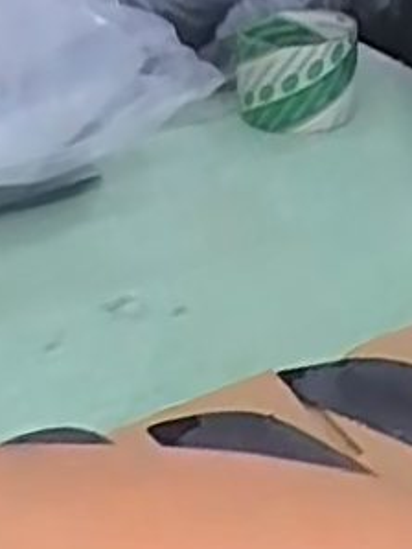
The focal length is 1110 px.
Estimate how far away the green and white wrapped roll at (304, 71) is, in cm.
74.9
